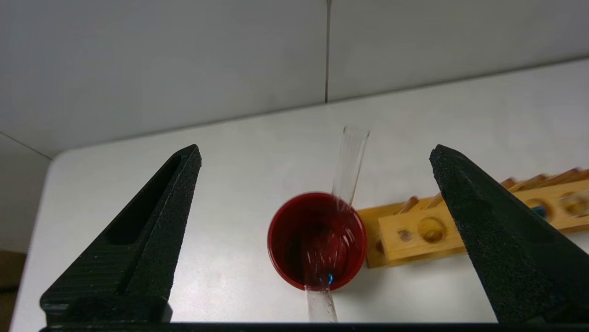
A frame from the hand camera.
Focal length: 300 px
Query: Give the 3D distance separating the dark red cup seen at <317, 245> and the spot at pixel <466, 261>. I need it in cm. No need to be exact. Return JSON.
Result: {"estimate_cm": 16}
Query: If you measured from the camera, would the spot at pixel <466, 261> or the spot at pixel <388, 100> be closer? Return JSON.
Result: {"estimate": "spot at pixel <466, 261>"}
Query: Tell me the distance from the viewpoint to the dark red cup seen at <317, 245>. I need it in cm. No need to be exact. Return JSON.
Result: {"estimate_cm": 32}
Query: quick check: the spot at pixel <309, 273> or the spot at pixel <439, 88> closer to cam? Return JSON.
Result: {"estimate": "spot at pixel <309, 273>"}
